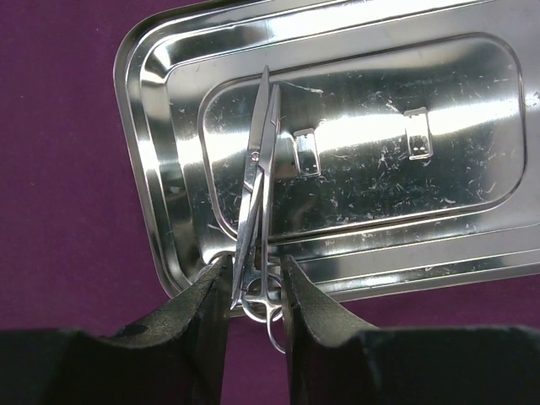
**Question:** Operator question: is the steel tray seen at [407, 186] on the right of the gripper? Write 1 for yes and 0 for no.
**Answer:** 1

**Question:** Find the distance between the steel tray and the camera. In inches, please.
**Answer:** 7.0

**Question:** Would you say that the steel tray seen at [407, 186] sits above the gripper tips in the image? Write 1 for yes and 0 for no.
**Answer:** 1

